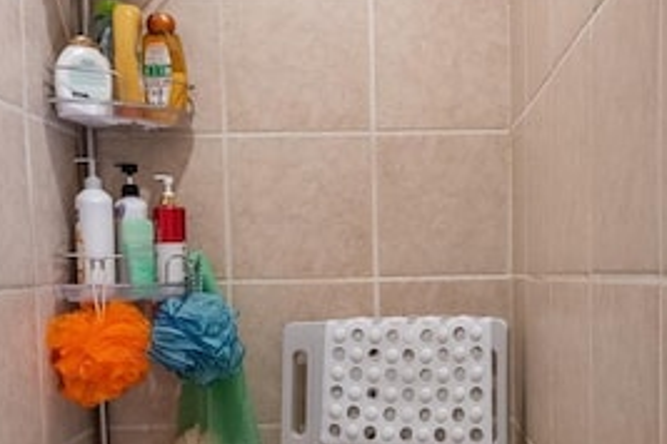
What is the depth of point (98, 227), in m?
1.583
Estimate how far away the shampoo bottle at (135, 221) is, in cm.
163.4
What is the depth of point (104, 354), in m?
1.528
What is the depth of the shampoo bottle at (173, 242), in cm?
167.7
